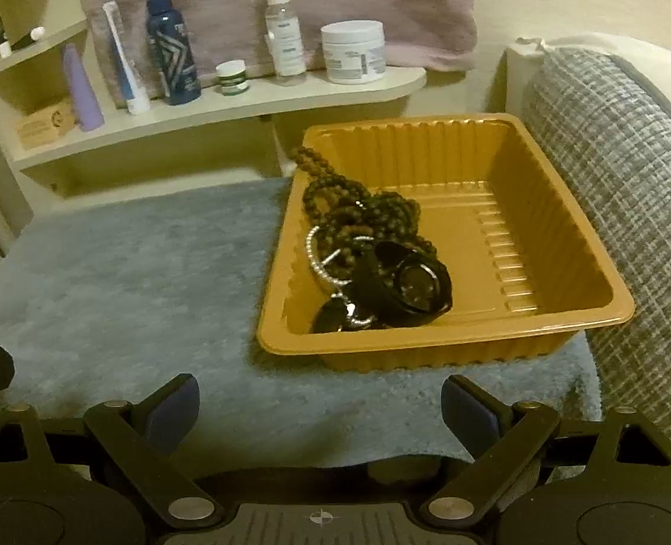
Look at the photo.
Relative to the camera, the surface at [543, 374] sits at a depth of 26.1 cm.
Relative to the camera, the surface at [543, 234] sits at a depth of 31.0 cm.
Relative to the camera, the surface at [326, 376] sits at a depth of 28.3 cm.
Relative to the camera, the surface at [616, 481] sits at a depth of 5.6 cm.
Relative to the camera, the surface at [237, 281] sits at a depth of 35.9 cm.
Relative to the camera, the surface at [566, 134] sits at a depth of 31.6 cm.
